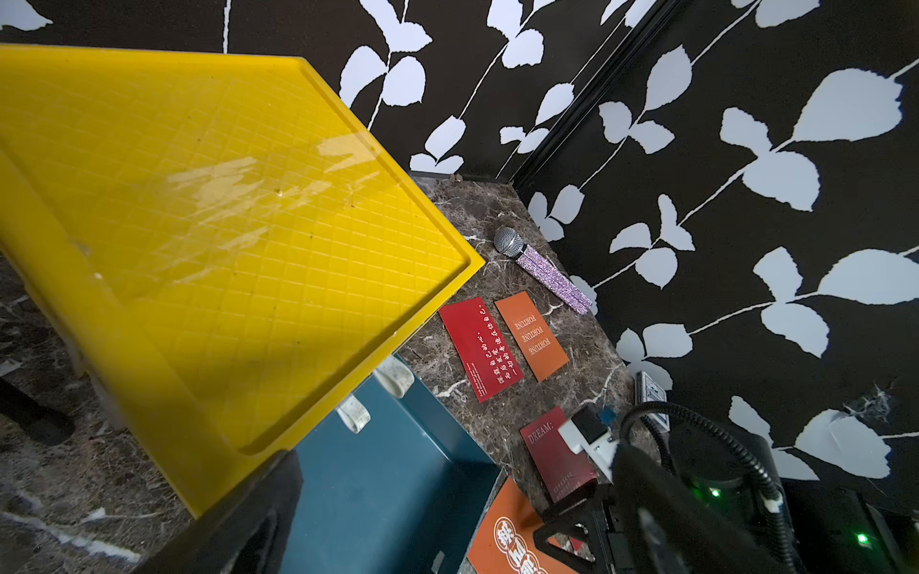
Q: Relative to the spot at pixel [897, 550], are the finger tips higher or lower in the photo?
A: higher
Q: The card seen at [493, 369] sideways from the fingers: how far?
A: right by 6.3 cm
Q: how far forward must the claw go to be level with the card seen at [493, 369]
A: around 31.0 cm
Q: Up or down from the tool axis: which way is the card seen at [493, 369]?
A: down
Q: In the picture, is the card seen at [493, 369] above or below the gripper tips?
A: above
